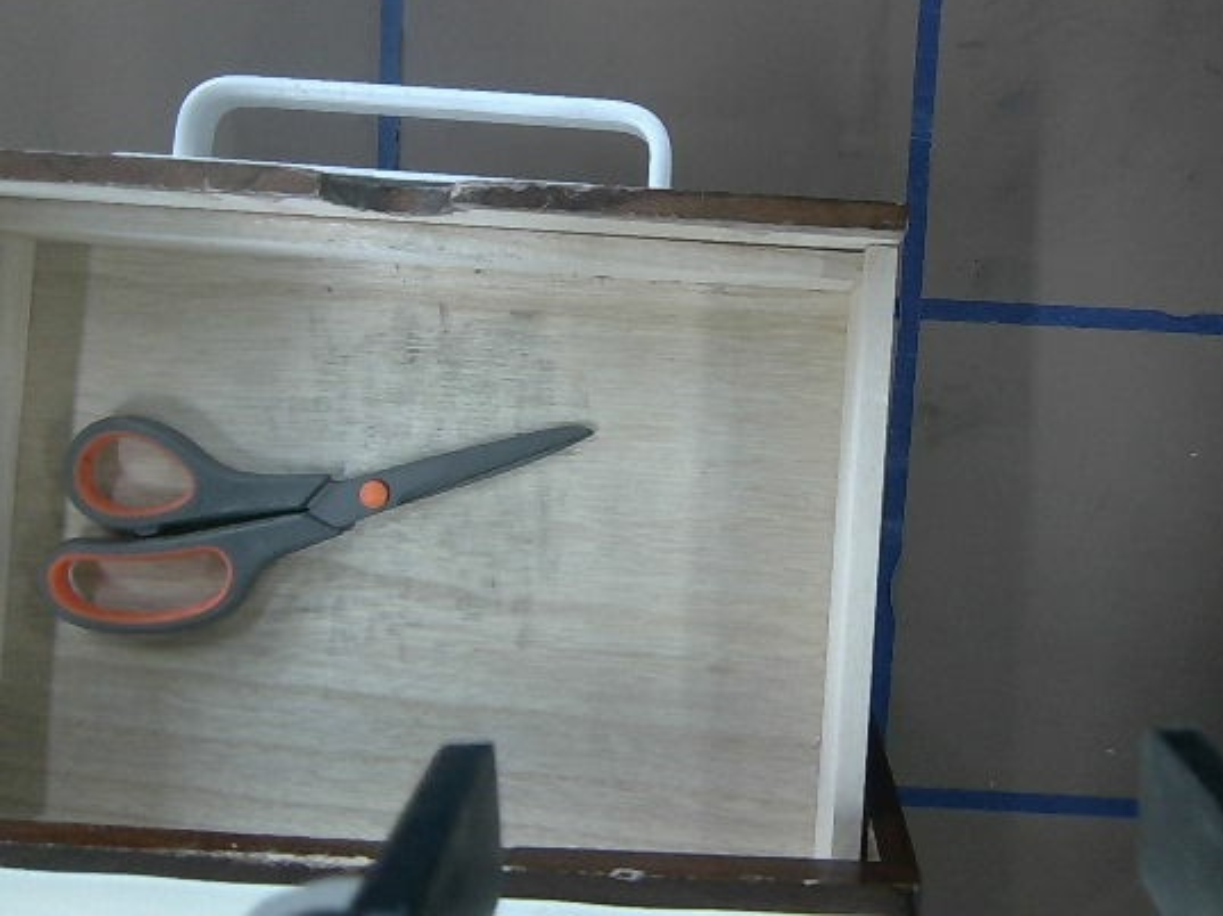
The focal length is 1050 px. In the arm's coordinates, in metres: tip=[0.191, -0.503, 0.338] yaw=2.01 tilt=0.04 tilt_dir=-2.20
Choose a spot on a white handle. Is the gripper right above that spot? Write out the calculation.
White handle: at (215, 96)
Where the gripper would land: (782, 498)
Offset right in the image ≈ -0.184 m
Offset up in the image ≈ 0.142 m
Image right, in the arm's axes = (cos(yaw), sin(yaw)) = (cos(2.01), sin(2.01)) = (-0.425, 0.905)
Image up, in the arm's axes = (-sin(yaw), cos(yaw)) = (-0.905, -0.425)
Move = offset right × image right + offset up × image up = -0.184 × (-0.425, 0.905) + 0.142 × (-0.905, -0.425) = (-0.050, -0.227) m
Target = tip + move = (0.191, -0.503) + (-0.050, -0.227) = (0.141, -0.730) m
Length of the move = √((-0.050)² + (-0.227)²) = 0.232 m
Lined up (within 0.02 m)? 0.232 ≥ 0.02, so no
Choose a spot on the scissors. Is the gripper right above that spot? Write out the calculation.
Scissors: at (210, 522)
Where the gripper would land: (782, 498)
Offset right in the image ≈ -0.199 m
Offset up in the image ≈ -0.003 m
Image right, in the arm's axes = (cos(yaw), sin(yaw)) = (cos(2.01), sin(2.01)) = (-0.425, 0.905)
Image up, in the arm's axes = (-sin(yaw), cos(yaw)) = (-0.905, -0.425)
Move = offset right × image right + offset up × image up = -0.199 × (-0.425, 0.905) + (-0.003) × (-0.905, -0.425) = (0.087, -0.179) m
Target = tip + move = (0.191, -0.503) + (0.087, -0.179) = (0.278, -0.682) m
Length of the move = √(0.087² + (-0.179)²) = 0.199 m
Lined up (within 0.02 m)? 0.199 ≥ 0.02, so no
